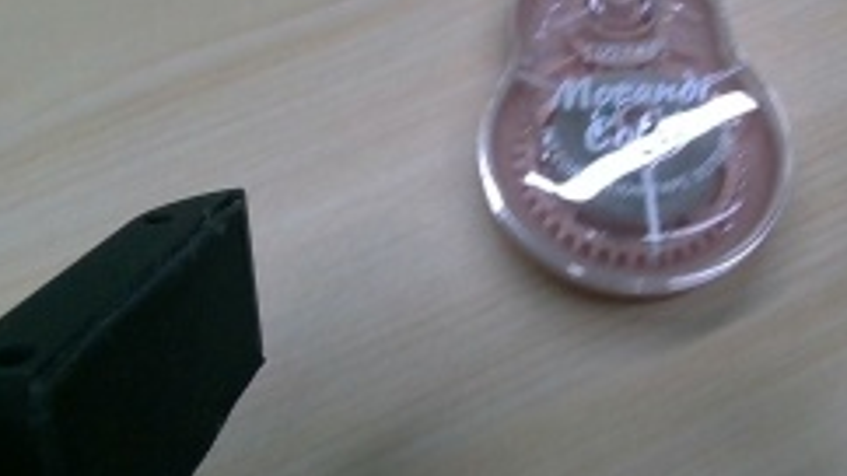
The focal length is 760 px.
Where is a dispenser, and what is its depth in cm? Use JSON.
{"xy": [631, 124], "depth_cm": 12.5}
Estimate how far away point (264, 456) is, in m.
0.115
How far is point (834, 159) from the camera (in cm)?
14.1
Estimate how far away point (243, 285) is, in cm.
8.4
